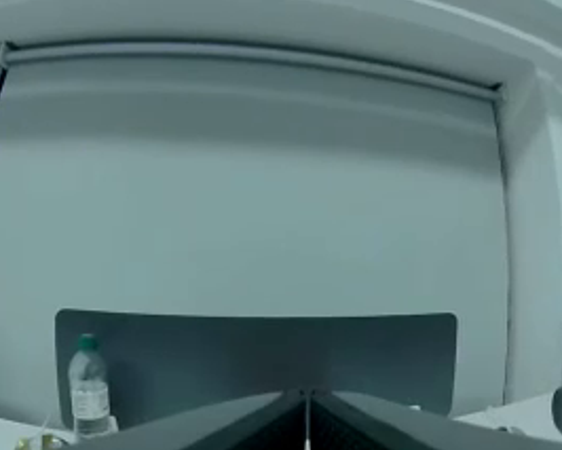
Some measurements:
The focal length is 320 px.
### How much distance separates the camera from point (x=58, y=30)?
84.6cm.

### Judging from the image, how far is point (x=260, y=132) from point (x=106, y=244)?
54.9cm.

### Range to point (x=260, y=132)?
93.5cm.

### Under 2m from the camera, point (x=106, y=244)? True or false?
True.

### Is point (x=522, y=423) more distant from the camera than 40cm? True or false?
True.

